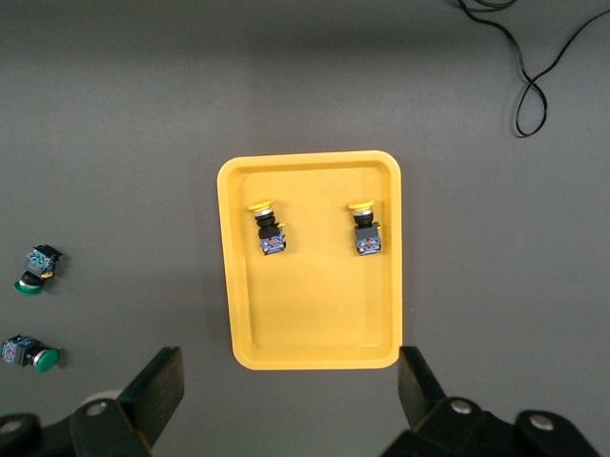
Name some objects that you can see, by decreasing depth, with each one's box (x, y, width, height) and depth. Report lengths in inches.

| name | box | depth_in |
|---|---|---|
| small toy robot | [1, 335, 58, 37] | 24.2 |
| yellow plastic tray | [217, 151, 185, 218] | 23.3 |
| small toy robot | [14, 245, 49, 51] | 23.0 |
| small toy robot | [248, 201, 39, 54] | 21.5 |
| small toy robot | [348, 201, 33, 55] | 21.1 |

